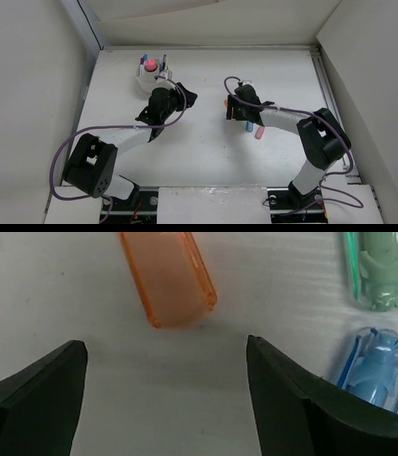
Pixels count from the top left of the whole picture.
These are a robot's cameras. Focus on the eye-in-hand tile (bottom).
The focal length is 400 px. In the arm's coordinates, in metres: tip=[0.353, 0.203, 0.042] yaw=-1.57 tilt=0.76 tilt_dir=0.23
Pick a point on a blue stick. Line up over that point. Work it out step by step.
Blue stick: at (373, 368)
Going straight down, the gripper lands at: (173, 339)
Gap right in the image ≈ 0.072 m
Gap up in the image ≈ -0.005 m
Image right, in the arm's axes = (cos(yaw), sin(yaw)) = (cos(-1.57), sin(-1.57)) = (0.001, -1.000)
Image up, in the arm's axes = (-sin(yaw), cos(yaw)) = (1.000, 0.001)
Move = gap right × image right + gap up × image up = 0.072 × (0.001, -1.000) + (-0.005) × (1.000, 0.001) = (-0.005, -0.072) m
New position = tip + move = (0.353, 0.203) + (-0.005, -0.072) = (0.348, 0.131) m
Length of the move = √((-0.005)² + (-0.072)²) = 0.072 m
Already lined up (within 0.02 m)? 0.072 ≥ 0.02, so no
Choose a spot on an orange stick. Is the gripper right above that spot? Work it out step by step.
Orange stick: at (150, 257)
Going straight down, the gripper lands at: (173, 339)
Gap right in the image ≈ -0.004 m
Gap up in the image ≈ 0.033 m
Image right, in the arm's axes = (cos(yaw), sin(yaw)) = (cos(-1.57), sin(-1.57)) = (0.001, -1.000)
Image up, in the arm's axes = (-sin(yaw), cos(yaw)) = (1.000, 0.001)
Move = gap right × image right + gap up × image up = -0.004 × (0.001, -1.000) + 0.033 × (1.000, 0.001) = (0.033, 0.004) m
New position = tip + move = (0.353, 0.203) + (0.033, 0.004) = (0.386, 0.207) m
Length of the move = √(0.033² + 0.004²) = 0.033 m
Lined up (within 0.02 m)? 0.033 ≥ 0.02, so no
